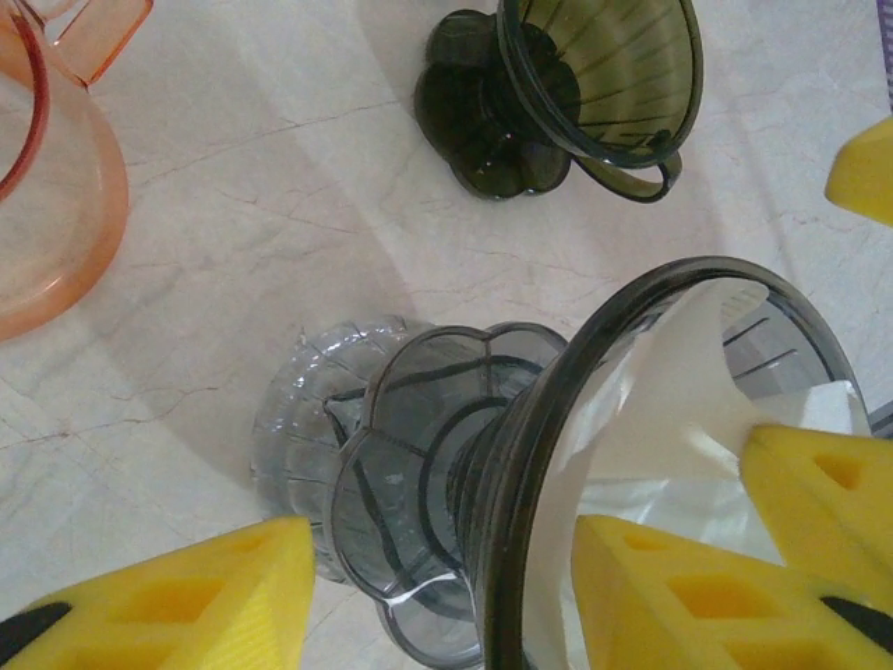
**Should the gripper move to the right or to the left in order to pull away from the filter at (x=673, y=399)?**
Left.

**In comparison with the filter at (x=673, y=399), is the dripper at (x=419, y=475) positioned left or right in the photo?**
Left.

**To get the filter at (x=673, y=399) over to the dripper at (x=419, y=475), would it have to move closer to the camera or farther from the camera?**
Farther.

